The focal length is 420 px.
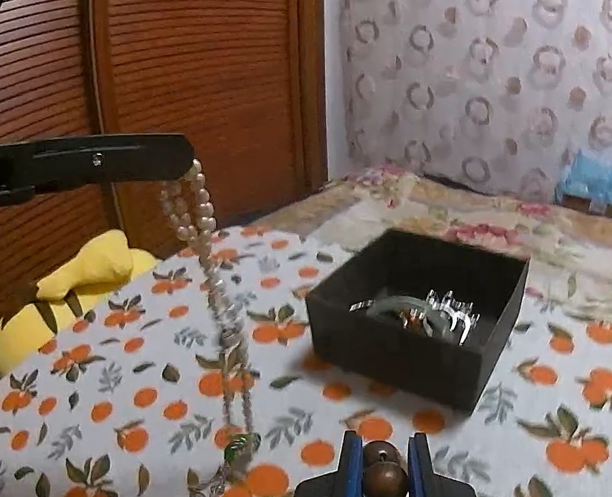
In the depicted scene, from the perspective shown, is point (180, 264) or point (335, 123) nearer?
point (180, 264)

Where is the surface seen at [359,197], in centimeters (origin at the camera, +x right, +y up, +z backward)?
(16.8, 16.7, -137.4)

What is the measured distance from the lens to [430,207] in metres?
1.367

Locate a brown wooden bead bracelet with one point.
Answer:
(385, 484)

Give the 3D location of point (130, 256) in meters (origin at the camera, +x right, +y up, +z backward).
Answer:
(-0.326, -0.001, -0.738)

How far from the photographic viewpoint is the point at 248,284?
42.8 centimetres

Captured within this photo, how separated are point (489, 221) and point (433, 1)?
1.352 meters

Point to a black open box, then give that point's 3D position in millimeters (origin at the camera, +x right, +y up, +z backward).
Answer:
[408, 354], at (63, -65, -252)

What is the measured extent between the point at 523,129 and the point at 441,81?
18.89 inches

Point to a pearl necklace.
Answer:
(205, 224)

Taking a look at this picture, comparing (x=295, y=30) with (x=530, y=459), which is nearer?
(x=530, y=459)

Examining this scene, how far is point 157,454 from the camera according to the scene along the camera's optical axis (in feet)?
0.808

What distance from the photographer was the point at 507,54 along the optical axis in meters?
1.744

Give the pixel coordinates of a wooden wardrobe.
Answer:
(147,52)

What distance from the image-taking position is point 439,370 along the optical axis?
24.1 centimetres

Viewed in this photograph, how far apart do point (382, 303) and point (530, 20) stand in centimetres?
198.3

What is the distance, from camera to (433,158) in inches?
85.70

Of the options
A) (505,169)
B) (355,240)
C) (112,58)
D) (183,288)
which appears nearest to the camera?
(183,288)

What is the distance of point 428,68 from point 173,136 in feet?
7.073

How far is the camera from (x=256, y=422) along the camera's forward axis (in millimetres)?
263

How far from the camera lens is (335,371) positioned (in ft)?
0.976
